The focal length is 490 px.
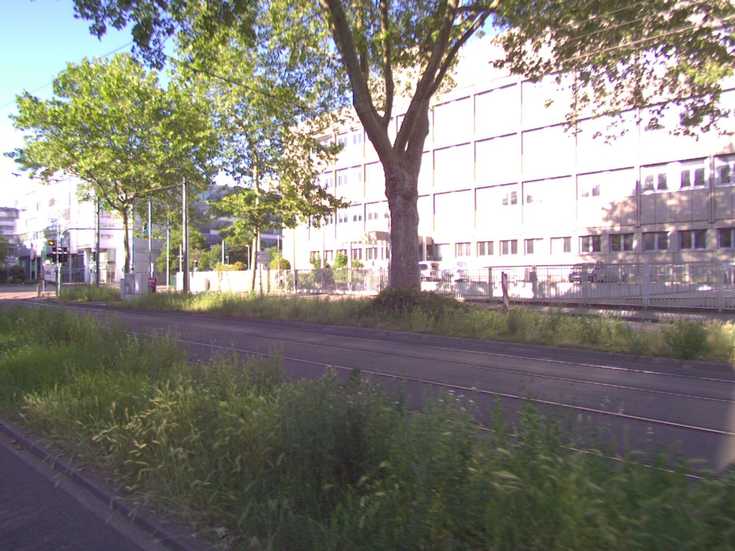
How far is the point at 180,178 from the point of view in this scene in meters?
27.9

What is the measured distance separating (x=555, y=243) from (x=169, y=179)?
33.8 meters

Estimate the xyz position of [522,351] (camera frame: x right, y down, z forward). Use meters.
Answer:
(3.07, 1.47, 10.03)

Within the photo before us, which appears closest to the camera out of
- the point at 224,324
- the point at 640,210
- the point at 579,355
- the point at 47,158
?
the point at 579,355

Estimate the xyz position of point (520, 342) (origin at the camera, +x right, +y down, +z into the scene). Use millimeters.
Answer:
(3127, 1328, 10326)

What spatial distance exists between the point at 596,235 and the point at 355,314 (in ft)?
115

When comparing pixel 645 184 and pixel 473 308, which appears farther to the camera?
pixel 645 184

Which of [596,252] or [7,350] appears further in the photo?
[596,252]

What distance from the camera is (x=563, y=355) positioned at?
31.3ft

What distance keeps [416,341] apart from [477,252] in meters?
39.4

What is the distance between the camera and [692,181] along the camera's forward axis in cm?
4632

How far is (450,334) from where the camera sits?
11576 mm

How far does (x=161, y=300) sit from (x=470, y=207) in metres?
35.9

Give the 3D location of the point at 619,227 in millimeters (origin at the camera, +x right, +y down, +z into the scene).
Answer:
(20595, -3862, 41699)

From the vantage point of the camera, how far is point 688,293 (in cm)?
2030

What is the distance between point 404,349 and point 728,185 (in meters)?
38.1

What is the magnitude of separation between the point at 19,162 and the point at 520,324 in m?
28.8

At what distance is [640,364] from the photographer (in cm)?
873

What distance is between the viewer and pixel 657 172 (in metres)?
40.4

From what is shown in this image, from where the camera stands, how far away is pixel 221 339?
39.2 feet

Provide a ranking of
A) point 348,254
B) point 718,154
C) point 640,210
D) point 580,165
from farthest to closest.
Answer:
1. point 348,254
2. point 580,165
3. point 640,210
4. point 718,154

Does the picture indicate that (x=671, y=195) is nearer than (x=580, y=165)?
Yes

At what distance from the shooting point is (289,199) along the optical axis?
2176cm
